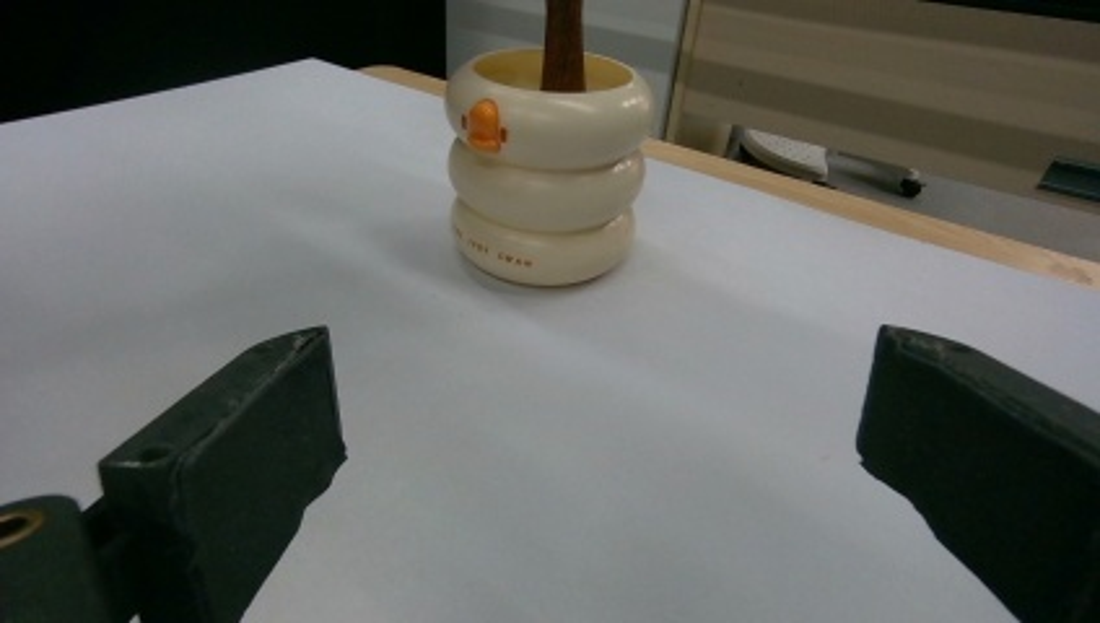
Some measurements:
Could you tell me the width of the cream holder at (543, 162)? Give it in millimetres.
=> ~95 millimetres
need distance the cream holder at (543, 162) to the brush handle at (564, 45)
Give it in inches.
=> ~2.7 inches
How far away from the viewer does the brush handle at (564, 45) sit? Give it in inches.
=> ~10.8 inches
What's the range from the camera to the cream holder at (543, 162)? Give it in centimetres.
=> ~25.1 centimetres
